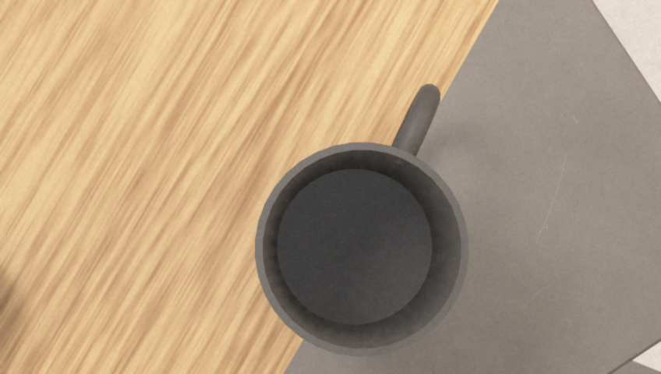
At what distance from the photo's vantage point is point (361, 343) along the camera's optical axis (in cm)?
38.5

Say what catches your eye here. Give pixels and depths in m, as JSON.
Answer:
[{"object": "mug", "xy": [364, 242], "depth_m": 0.471}]

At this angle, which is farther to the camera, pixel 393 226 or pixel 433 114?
pixel 393 226

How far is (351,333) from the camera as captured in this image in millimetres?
426

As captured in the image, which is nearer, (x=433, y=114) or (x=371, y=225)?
(x=433, y=114)

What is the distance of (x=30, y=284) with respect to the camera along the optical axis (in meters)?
0.474

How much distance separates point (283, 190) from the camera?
377 mm

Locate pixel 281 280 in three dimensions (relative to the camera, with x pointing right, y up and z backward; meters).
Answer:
(-0.023, -0.044, -0.451)

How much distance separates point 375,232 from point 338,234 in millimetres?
18

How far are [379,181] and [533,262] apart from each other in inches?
3.41

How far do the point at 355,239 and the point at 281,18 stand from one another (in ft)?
0.383

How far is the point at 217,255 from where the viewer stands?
1.557 ft

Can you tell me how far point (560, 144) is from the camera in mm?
478

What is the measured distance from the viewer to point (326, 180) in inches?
18.61

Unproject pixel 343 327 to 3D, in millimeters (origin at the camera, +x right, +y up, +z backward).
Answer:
(6, -66, -447)

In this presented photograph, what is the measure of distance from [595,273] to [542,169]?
5.8cm

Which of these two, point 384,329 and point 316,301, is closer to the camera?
point 384,329

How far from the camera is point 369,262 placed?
0.471 meters
